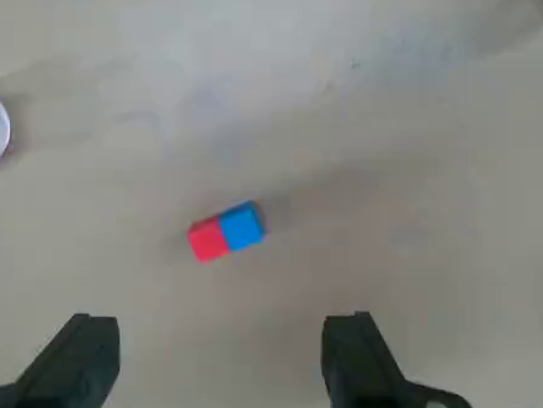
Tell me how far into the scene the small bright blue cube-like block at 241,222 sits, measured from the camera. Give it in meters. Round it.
Estimated at 0.48 m.
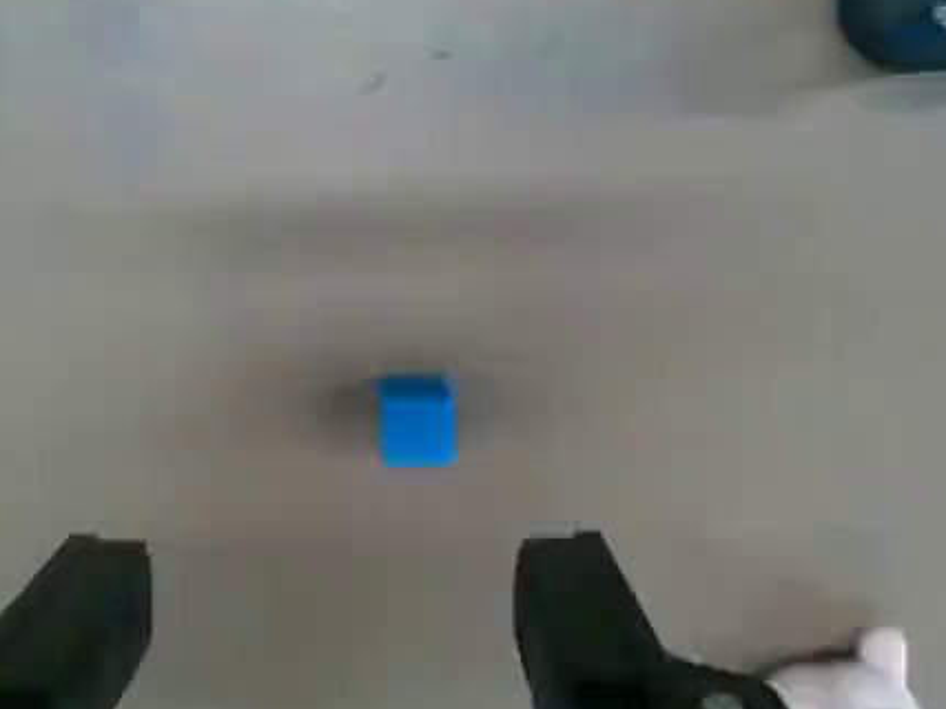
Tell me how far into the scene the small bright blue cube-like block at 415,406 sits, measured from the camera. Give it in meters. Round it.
Estimated at 0.42 m.
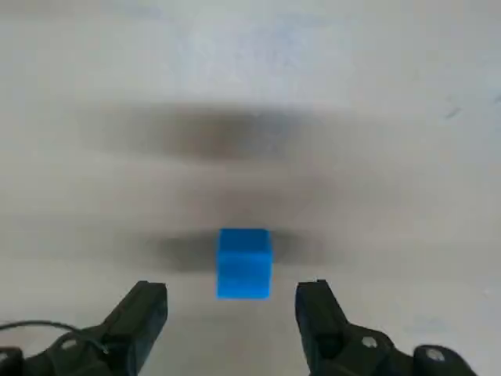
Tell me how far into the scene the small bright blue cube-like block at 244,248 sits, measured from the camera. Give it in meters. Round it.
Estimated at 0.19 m.
